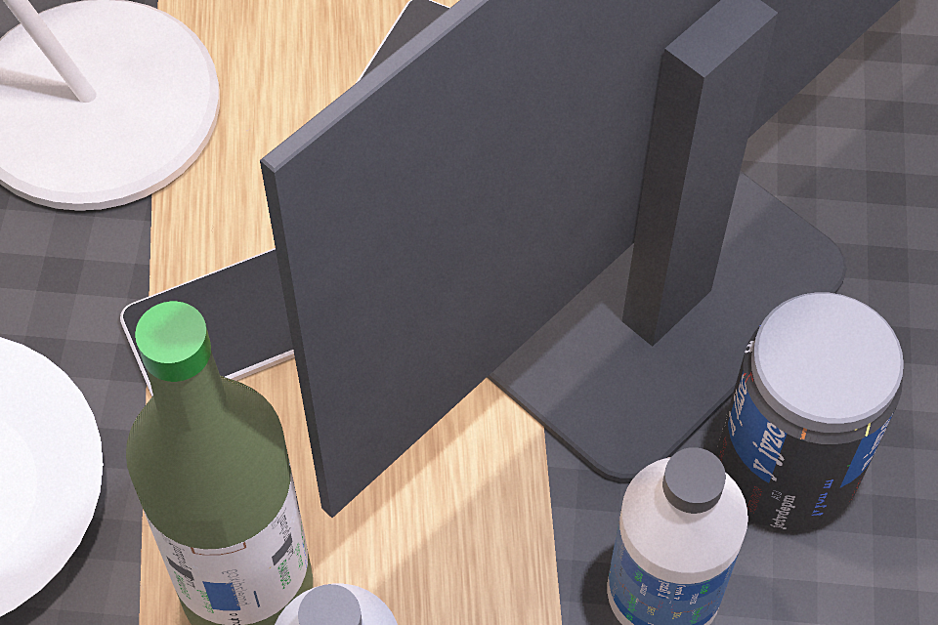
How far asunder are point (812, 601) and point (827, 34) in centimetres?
32.7

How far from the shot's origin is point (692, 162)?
3.001 ft

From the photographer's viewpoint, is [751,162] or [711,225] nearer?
[711,225]

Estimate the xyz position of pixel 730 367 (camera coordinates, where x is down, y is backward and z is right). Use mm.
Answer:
(33, -1076, 158)

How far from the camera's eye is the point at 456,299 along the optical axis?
866mm

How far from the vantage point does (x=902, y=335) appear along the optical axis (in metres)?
1.099

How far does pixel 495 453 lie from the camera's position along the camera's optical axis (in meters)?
1.058

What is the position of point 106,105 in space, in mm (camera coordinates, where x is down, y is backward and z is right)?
(-135, -1160, -236)

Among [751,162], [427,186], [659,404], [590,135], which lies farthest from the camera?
[751,162]

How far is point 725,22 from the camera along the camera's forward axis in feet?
2.833

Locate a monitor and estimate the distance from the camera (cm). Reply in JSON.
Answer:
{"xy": [532, 209], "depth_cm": 86.5}

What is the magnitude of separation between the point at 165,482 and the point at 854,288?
1.600 feet

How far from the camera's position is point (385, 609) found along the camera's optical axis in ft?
2.941

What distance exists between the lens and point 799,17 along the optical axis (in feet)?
3.217

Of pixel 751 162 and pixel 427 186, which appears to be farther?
pixel 751 162

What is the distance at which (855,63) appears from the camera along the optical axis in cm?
120.1

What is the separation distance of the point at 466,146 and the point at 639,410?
1.123 ft

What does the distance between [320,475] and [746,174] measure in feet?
1.333
